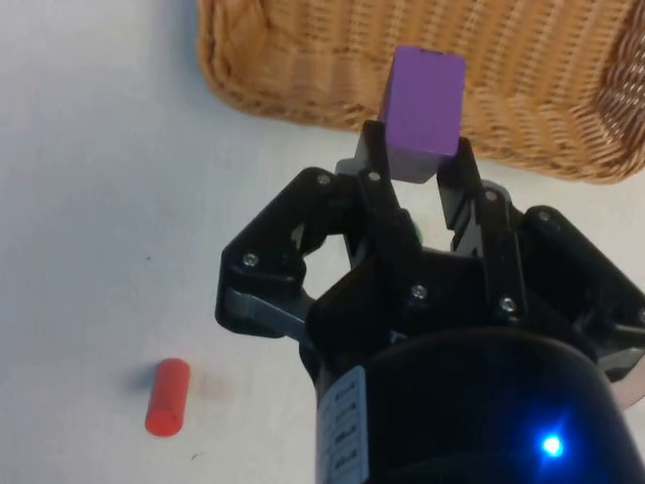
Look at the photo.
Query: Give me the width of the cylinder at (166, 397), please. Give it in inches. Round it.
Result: 1in
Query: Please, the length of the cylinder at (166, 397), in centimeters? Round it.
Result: 7cm
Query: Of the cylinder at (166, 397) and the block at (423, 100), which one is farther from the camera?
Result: the cylinder
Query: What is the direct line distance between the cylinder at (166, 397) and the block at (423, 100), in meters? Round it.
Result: 0.35m
